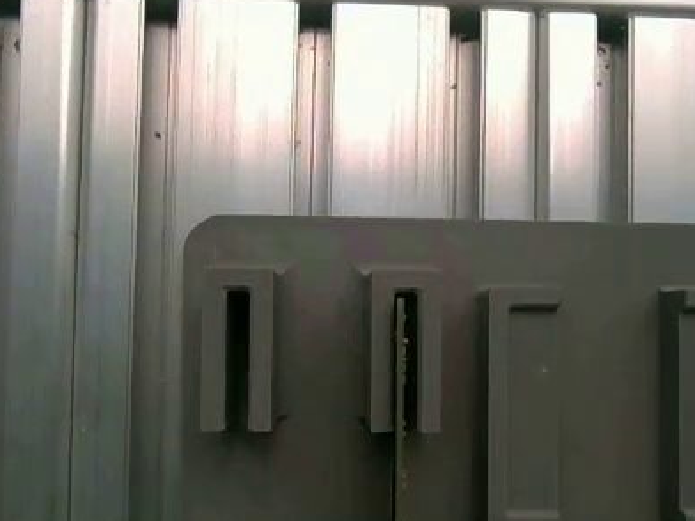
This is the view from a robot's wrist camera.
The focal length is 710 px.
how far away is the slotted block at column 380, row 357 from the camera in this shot Approximately 156 mm.
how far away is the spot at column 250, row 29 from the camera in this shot Approximately 186 mm.
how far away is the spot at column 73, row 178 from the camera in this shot Approximately 183 mm.
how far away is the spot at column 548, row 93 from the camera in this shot Approximately 188 mm.
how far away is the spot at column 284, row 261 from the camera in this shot Approximately 173 mm.
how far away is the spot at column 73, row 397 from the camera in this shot Approximately 177 mm.
